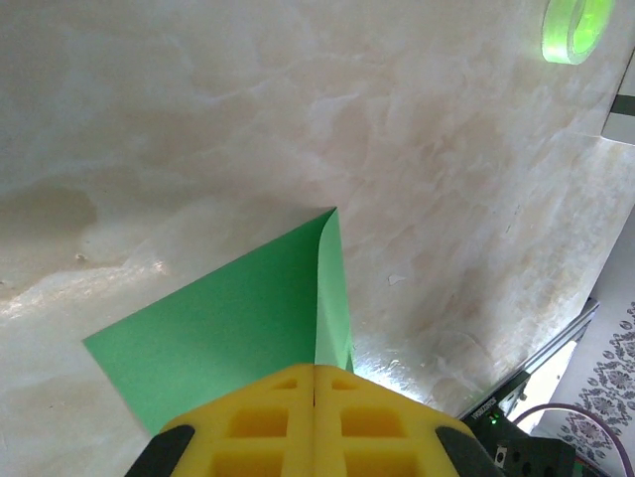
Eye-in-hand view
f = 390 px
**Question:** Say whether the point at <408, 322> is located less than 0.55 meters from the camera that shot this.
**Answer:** Yes.

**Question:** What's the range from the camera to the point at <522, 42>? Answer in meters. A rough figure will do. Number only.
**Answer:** 0.18

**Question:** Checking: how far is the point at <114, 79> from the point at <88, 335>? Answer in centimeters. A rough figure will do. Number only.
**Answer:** 7

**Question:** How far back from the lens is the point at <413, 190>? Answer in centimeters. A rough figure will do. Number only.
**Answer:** 18

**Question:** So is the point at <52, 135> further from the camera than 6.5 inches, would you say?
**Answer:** No.

